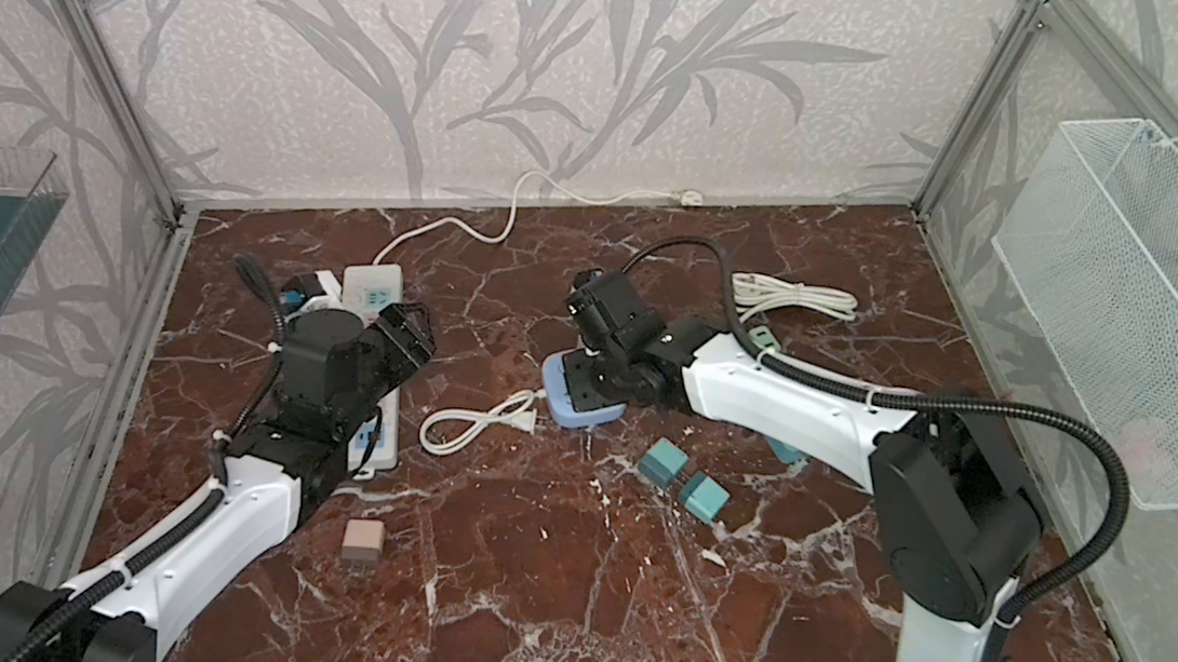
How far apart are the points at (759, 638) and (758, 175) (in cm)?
70.2
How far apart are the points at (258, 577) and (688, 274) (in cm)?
69.7
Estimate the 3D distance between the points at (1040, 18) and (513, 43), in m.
0.66
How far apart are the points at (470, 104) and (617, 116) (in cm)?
21.8
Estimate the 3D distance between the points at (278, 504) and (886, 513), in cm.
42.4
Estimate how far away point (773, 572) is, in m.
0.89
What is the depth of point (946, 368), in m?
1.06
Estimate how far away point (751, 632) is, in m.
0.85
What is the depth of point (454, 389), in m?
1.04
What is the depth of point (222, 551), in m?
0.53
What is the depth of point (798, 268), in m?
1.18
